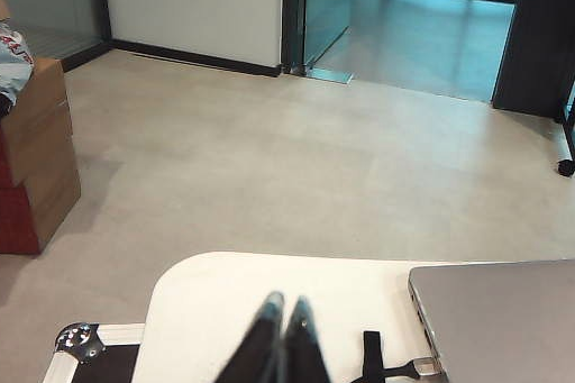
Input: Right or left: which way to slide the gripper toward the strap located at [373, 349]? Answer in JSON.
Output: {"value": "right"}
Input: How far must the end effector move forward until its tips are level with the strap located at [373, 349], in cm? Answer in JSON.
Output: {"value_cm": 17.7}
